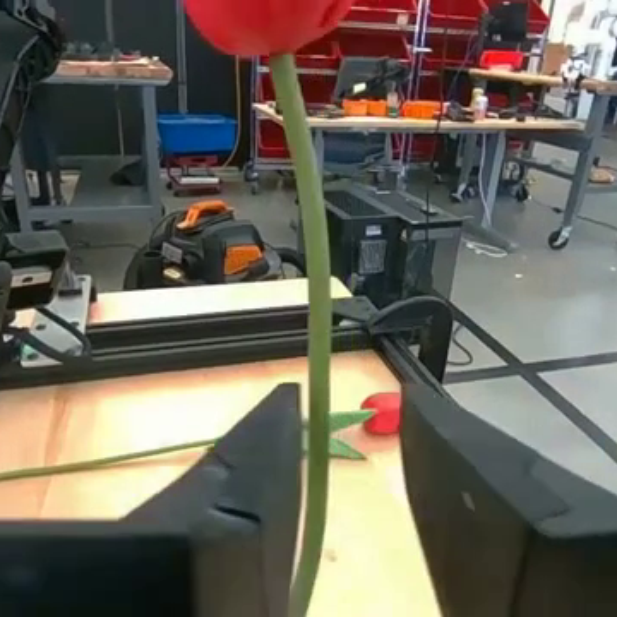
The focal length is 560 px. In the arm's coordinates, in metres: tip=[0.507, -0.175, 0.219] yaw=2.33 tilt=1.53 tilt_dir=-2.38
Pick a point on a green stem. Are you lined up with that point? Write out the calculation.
Green stem: pixel (96, 463)
Where the gripper would land if it went straight down: below the picture
Gap right in the picture ≈ -0.149 m
Gap up in the picture ≈ 0.222 m
Picture right, in the arm's axes = (cos(yaw), sin(yaw)) = (cos(2.33), sin(2.33)) = (-0.688, 0.725)
Picture up, in the arm's axes = (-sin(yaw), cos(yaw)) = (-0.725, -0.688)
Move = gap right × picture right + gap up × picture up = -0.149 × (-0.688, 0.725) + 0.222 × (-0.725, -0.688) = (-0.058, -0.261) m
Target = tip + move = (0.507, -0.175) + (-0.058, -0.261) = (0.449, -0.436) m
Distance to move = √((-0.058)² + (-0.261)²) = 0.267 m
Lined up (within 0.02 m)? 0.267 ≥ 0.02, so no
